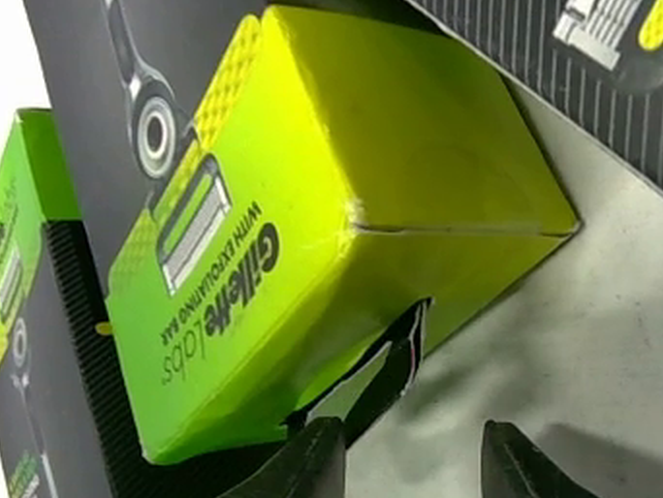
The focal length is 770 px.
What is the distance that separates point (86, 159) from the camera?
205 millimetres

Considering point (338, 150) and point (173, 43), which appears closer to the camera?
point (338, 150)

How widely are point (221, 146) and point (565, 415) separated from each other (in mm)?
84

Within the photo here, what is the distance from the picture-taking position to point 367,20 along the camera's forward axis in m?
0.139

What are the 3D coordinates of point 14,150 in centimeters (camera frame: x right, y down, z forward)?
(-10.0, -3.1, 25.8)

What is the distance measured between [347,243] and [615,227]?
0.054m

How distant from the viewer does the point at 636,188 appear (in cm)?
13.4

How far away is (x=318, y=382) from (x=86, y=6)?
0.370 ft

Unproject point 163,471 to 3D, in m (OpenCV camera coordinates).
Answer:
(-0.043, 0.058, 0.198)

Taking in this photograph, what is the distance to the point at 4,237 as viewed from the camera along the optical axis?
10.82 inches

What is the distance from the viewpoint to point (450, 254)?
0.425ft

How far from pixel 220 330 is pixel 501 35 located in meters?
0.084

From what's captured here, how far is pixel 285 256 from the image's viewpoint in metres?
0.130

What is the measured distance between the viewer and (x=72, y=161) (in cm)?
21.3

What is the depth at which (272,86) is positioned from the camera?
13.3cm

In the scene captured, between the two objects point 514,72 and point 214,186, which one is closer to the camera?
point 514,72

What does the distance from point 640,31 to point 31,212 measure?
0.205 m

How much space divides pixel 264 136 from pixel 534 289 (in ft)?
0.201

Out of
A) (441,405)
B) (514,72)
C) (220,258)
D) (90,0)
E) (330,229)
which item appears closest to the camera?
(514,72)

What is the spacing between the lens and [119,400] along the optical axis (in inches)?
8.08

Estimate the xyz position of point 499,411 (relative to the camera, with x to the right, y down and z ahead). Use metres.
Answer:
(0.036, 0.035, 0.159)

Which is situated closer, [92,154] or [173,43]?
[173,43]

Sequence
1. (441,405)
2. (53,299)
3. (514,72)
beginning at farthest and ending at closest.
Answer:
1. (53,299)
2. (441,405)
3. (514,72)
